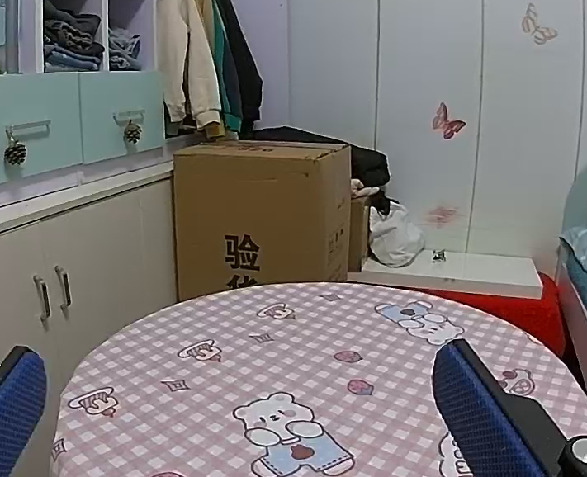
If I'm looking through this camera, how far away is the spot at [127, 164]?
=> About 1.40 m.
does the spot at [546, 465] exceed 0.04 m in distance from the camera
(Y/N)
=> Y.
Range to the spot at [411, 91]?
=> About 1.83 m.
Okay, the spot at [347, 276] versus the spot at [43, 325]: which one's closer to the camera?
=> The spot at [43, 325].
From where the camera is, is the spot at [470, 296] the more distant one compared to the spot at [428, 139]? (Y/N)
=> N.
